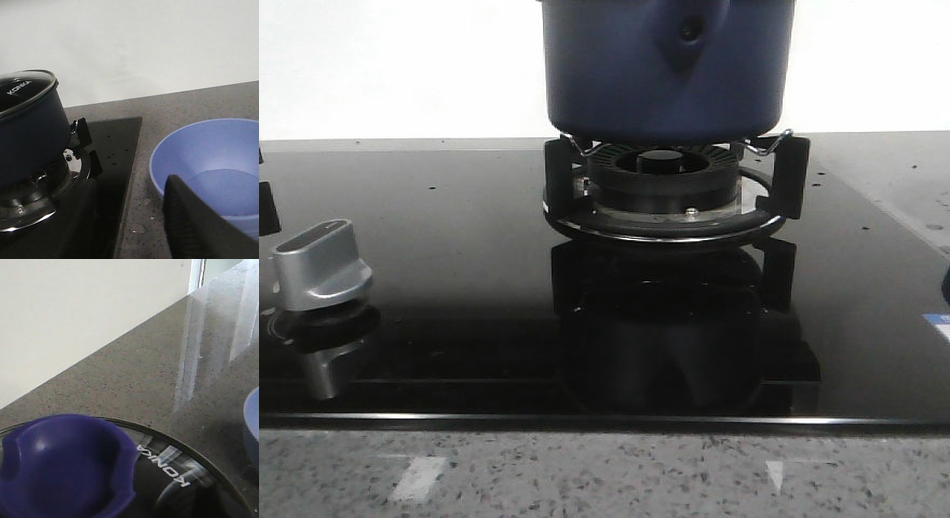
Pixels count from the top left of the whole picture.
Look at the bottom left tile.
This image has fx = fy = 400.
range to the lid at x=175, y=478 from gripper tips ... 0.090 meters
